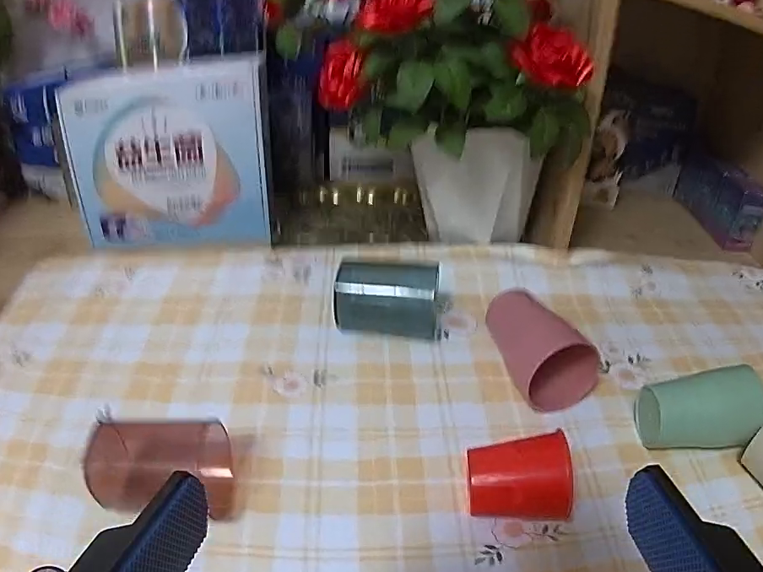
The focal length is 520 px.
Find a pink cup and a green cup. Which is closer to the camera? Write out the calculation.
Pink cup: pixel (565, 380), depth: about 44.7 cm
Green cup: pixel (719, 407), depth: about 36.8 cm
Comparison: 36.8 < 44.7
Closer to the camera: green cup
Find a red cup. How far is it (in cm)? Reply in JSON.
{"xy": [522, 479], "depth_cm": 31.7}
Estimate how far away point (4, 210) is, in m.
0.73
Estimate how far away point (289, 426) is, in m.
0.40
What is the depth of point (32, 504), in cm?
30.8
